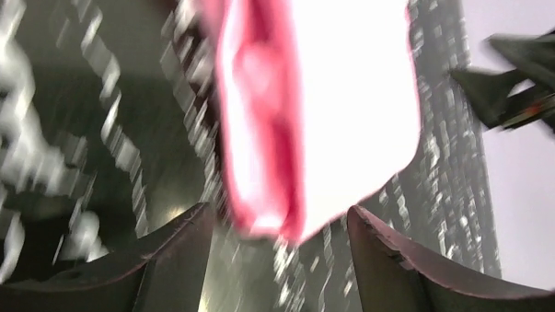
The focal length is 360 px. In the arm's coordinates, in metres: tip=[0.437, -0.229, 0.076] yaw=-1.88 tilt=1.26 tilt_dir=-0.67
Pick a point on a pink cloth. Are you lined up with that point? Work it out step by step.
Pink cloth: pixel (306, 22)
Going straight down, the gripper lands at: (194, 224)
Error right in the image ~ 0.029 m
Error up in the image ~ 0.112 m
Image right, in the arm's axes = (cos(yaw), sin(yaw)) = (cos(-1.88), sin(-1.88)) = (-0.304, -0.953)
Image up, in the arm's axes = (-sin(yaw), cos(yaw)) = (0.953, -0.304)
Move = error right * image right + error up * image up = 0.029 * (-0.304, -0.953) + 0.112 * (0.953, -0.304) = (0.098, -0.062) m
New position = tip + move = (0.437, -0.229) + (0.098, -0.062) = (0.535, -0.291) m
Distance to move = sqrt(0.098**2 + (-0.062)**2) = 0.116 m
Lined up (within 0.02 m)? 0.116 >= 0.02, so no
